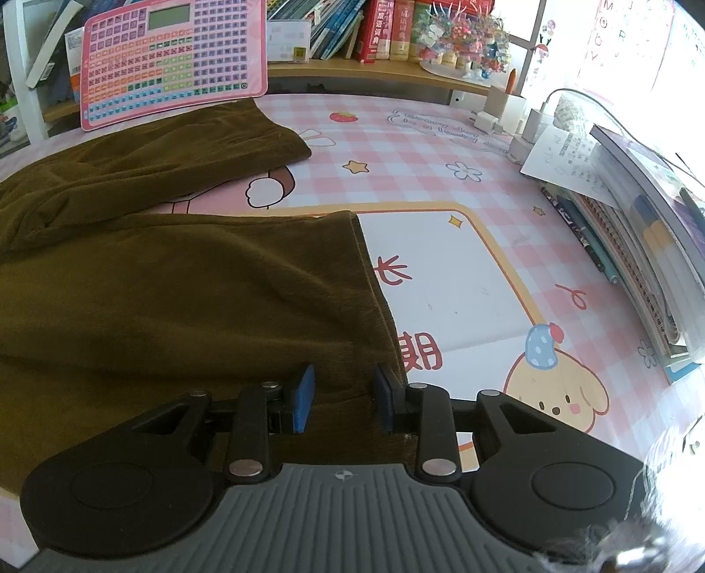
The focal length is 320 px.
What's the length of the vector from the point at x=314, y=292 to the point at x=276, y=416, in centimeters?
~9.1 cm
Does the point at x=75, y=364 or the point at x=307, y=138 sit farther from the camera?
the point at x=307, y=138
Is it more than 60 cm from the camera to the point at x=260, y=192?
no
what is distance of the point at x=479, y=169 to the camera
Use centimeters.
~34.3 cm
